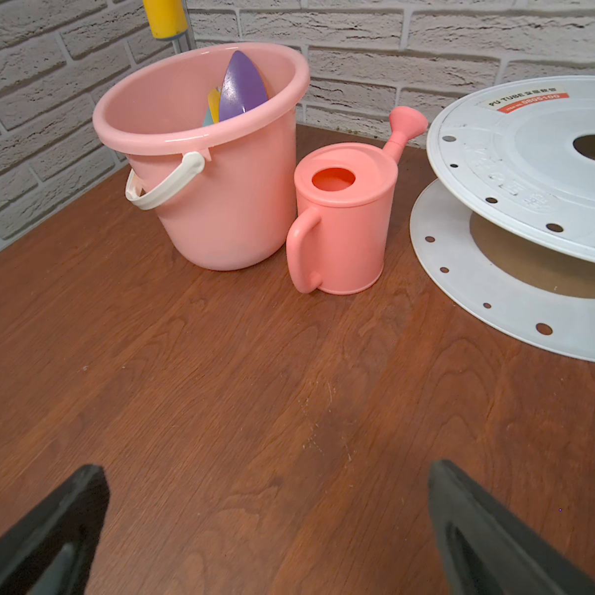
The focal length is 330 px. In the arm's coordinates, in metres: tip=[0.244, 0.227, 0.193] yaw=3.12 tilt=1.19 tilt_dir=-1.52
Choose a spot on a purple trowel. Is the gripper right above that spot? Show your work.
Purple trowel: at (243, 85)
Where the gripper would land: (314, 556)
Offset right in the image ≈ -0.037 m
Offset up in the image ≈ 0.362 m
Image right, in the arm's axes = (cos(yaw), sin(yaw)) = (cos(3.12), sin(3.12)) = (-1.000, 0.022)
Image up, in the arm's axes = (-sin(yaw), cos(yaw)) = (-0.022, -1.000)
Move = offset right × image right + offset up × image up = -0.037 × (-1.000, 0.022) + 0.362 × (-0.022, -1.000) = (0.029, -0.363) m
Target = tip + move = (0.244, 0.227) + (0.029, -0.363) = (0.273, -0.136) m
Distance to move = √(0.029² + (-0.363)²) = 0.364 m
Lined up (within 0.02 m)? 0.364 ≥ 0.02, so no
